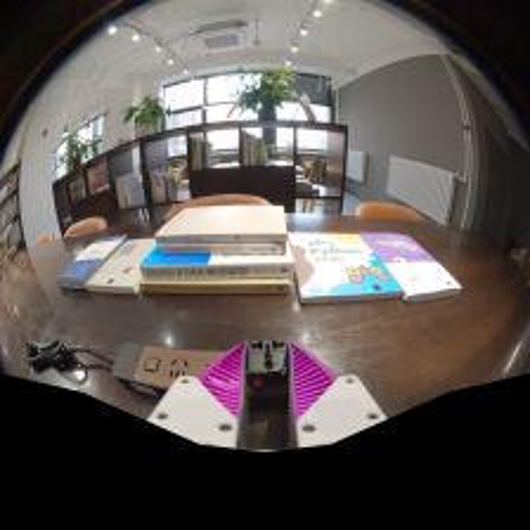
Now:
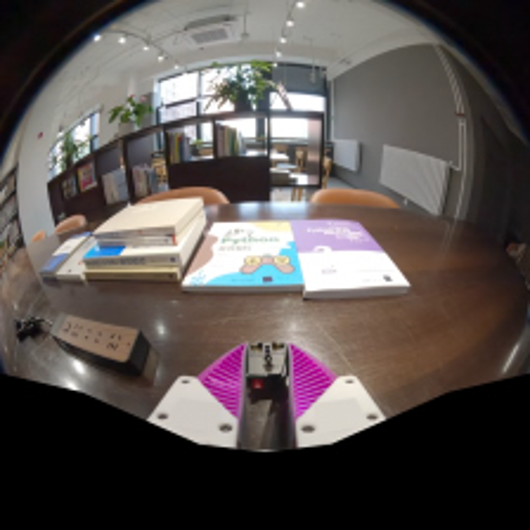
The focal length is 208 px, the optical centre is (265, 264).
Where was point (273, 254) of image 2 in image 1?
[366, 265]
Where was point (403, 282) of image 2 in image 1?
[458, 286]
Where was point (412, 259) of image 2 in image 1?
[454, 267]
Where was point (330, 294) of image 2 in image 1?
[421, 298]
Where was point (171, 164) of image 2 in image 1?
[193, 170]
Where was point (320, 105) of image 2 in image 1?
[325, 115]
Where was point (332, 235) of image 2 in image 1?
[398, 248]
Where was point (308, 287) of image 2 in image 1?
[408, 293]
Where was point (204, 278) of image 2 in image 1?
[320, 289]
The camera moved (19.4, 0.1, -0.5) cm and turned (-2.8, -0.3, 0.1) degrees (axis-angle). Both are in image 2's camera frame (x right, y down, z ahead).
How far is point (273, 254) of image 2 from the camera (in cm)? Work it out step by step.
Same point in image 1: (366, 265)
Lens distortion: too large to triangulate
Estimated depth: about 39.3 cm
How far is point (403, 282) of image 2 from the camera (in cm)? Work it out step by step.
Same point in image 1: (458, 286)
Lens distortion: too large to triangulate
Estimated depth: about 30.5 cm
